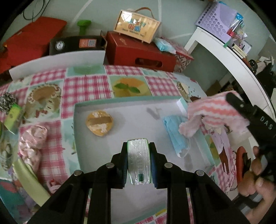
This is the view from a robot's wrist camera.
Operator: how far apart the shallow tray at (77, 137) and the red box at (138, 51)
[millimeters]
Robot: 389
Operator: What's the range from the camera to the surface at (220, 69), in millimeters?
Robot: 1008
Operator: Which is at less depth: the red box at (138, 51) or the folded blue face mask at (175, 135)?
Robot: folded blue face mask
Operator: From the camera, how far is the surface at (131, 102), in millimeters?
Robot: 238
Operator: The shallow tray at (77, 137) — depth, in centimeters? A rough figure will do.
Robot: 16
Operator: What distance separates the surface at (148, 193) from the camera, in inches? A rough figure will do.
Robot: 6
